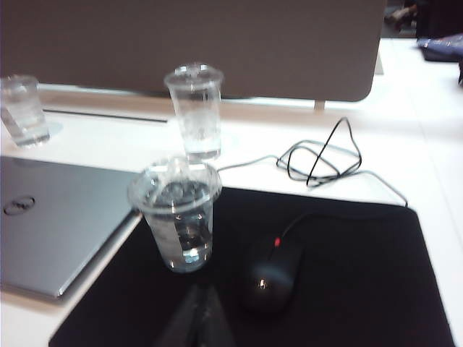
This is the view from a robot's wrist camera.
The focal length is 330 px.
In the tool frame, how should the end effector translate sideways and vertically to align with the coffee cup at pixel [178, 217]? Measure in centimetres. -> The sideways and vertical offset from the gripper's axis to the coffee cup at pixel [178, 217] is 5.1 cm left and 12.3 cm down.
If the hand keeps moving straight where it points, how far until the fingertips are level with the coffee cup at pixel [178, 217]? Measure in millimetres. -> Along the gripper's pointing direction, the coffee cup at pixel [178, 217] lies ahead of the fingertips by 187 mm.
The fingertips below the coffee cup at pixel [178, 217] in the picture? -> Yes.
